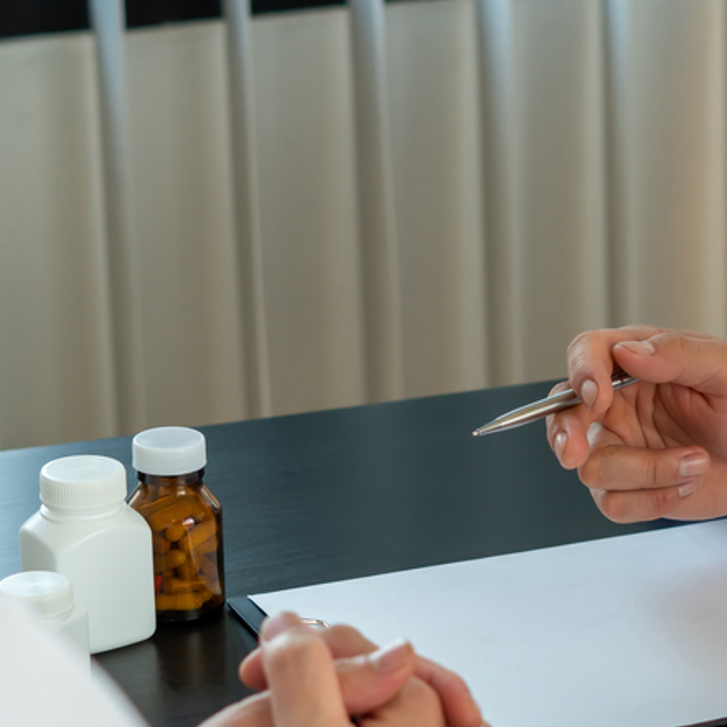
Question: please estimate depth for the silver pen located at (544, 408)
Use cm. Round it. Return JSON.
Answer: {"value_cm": 115}

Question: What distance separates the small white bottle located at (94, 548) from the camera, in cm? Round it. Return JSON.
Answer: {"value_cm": 101}

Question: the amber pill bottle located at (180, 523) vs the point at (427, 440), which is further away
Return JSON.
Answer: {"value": "point at (427, 440)"}

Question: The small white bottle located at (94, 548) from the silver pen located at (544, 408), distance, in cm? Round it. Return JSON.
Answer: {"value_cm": 24}

